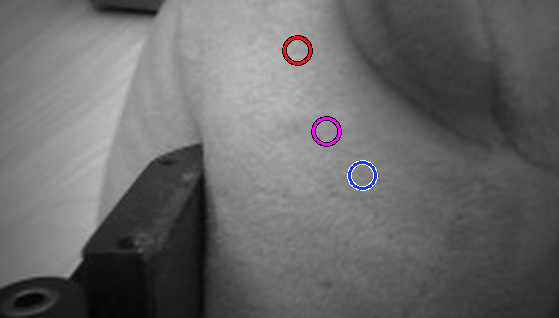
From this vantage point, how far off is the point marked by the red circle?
Around 0.078 meters

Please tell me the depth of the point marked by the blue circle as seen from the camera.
Around 0.075 meters

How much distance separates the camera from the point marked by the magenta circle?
Around 0.076 meters

